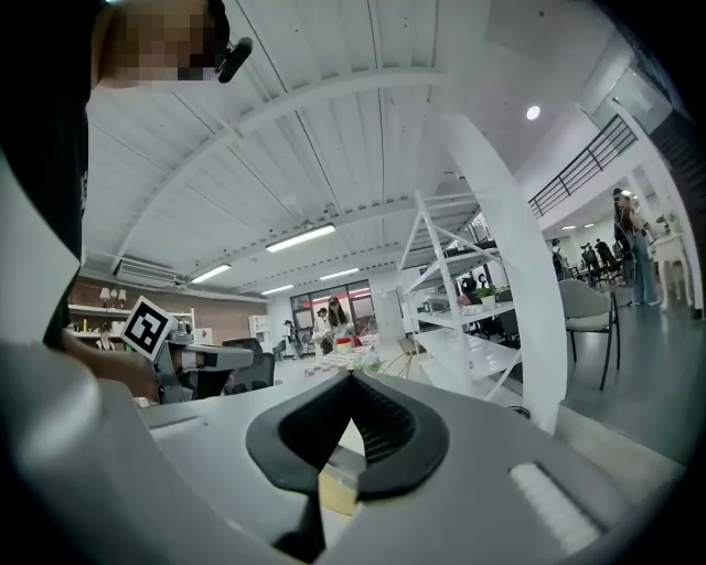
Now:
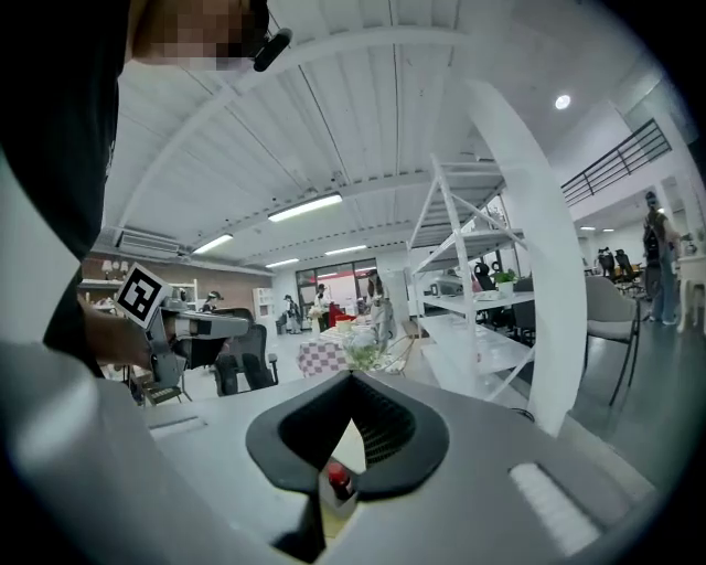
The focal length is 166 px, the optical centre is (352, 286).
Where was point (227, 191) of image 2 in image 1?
[226, 223]
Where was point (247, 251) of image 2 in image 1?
[243, 279]
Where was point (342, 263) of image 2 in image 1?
[336, 286]
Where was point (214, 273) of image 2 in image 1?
[210, 301]
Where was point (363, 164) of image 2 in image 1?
[353, 196]
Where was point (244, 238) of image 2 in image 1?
[241, 267]
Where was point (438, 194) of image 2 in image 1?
[422, 224]
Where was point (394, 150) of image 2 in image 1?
[380, 182]
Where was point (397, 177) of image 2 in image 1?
[384, 205]
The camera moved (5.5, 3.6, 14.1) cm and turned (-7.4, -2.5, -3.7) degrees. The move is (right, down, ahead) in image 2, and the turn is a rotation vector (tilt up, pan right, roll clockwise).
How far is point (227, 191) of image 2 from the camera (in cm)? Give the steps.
Same point in image 1: (226, 223)
Lens distortion: too large to triangulate
Estimated depth ≈ 189.6 cm
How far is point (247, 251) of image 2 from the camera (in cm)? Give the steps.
Same point in image 1: (243, 279)
Lens distortion: too large to triangulate
Estimated depth ≈ 435.7 cm
